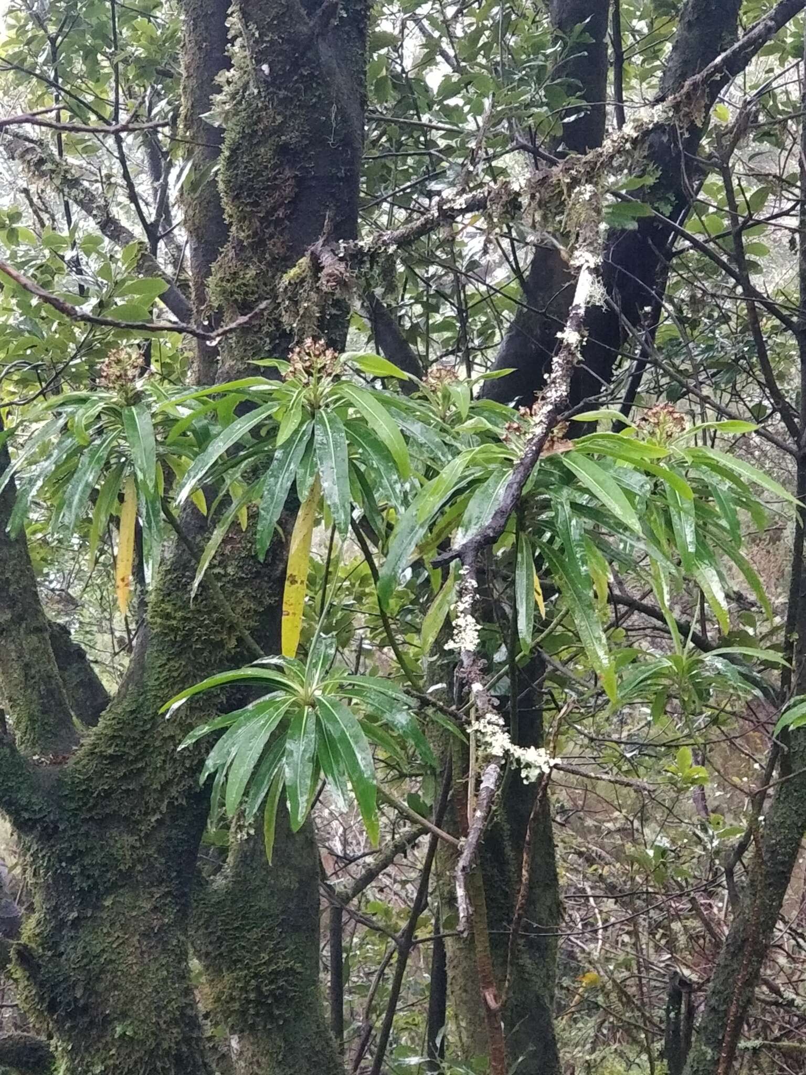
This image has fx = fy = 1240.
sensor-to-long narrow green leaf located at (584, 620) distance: 1.061 meters.
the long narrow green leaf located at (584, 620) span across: 0.021 meters.
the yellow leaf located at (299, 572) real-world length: 0.175 meters.
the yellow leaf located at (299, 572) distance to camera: 1.198 meters.
